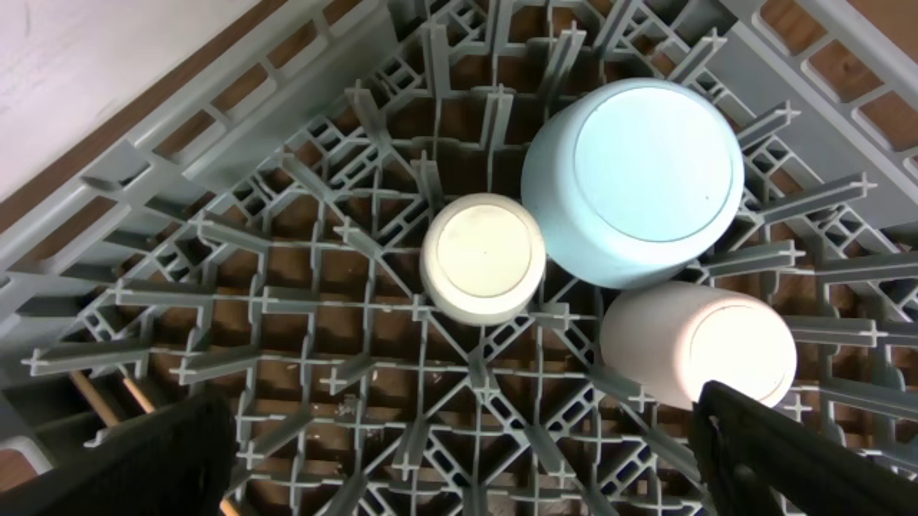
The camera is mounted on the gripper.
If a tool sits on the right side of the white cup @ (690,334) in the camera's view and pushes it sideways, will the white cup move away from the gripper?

No.

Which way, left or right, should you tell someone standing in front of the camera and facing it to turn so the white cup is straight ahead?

Left.

